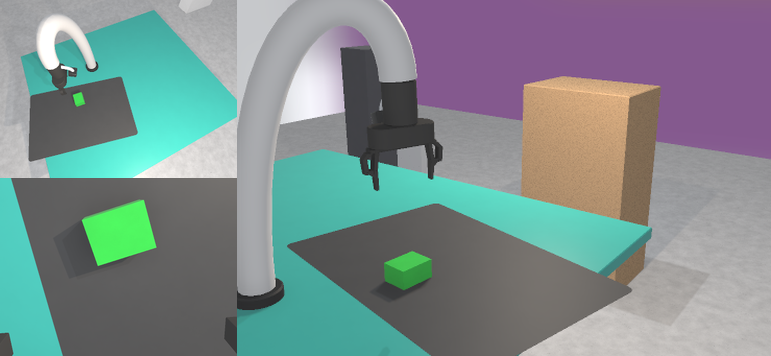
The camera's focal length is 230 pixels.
Input: Need the farther of pixel (51,348) and pixel (120,180) from the camera.
Output: Pixel (51,348).
Input: Is it the case that pixel (181,355) is closer to the camera than the block near (119,232)?
Output: No.
Input: Looking at this photo, what's the depth of pixel (159,185)?
Output: 11.2 inches.
Input: What's the depth of pixel (218,212) in this frame?
Output: 11.7 inches.
Input: Determine the distance from the block near (119,232) to pixel (159,185).
Output: 3.2 inches.
